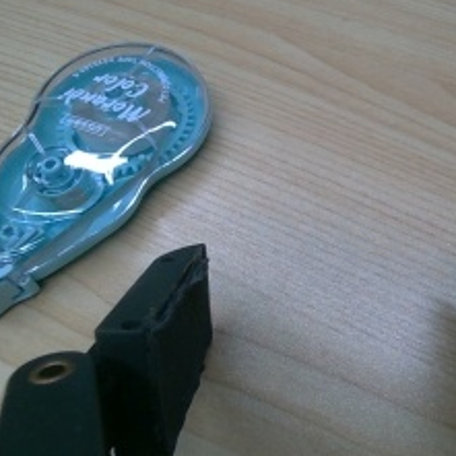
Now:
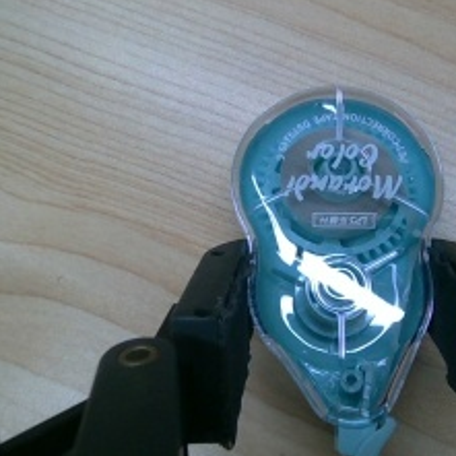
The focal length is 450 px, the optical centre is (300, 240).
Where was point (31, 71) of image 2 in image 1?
out of view
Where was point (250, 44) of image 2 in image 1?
[72, 31]
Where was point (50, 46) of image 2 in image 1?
out of view
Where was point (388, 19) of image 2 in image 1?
[187, 19]
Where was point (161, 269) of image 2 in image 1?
out of view
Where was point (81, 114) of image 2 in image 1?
out of view
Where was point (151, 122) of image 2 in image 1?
out of view
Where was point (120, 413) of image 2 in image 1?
on the gripper
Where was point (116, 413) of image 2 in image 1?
on the gripper
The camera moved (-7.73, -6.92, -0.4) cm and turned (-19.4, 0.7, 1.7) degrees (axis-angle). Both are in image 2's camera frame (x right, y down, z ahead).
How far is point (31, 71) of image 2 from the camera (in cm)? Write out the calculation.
Same point in image 1: out of view, so can't triangulate
Depth by eye ≈ 13.6 cm
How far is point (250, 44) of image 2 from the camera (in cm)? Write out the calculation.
Same point in image 1: (72, 31)
Lens distortion: small
With the camera's turn undone = (72, 31) rotated by (19.4, -0.7, -1.7) degrees = (-7, -192)
Parallax in x = -7 - 250 = -257 px
Pixels from centre = -7 - 300 = -307 px
Depth = (focal length · move right - pixels from centre · move ahead) / parallax = (450 · (-7.73) - (-307) · (-0.4)) / (-257) = (-3478.5 - 122.8) / (-257) = -3601.3 / (-257) = 14.0 cm
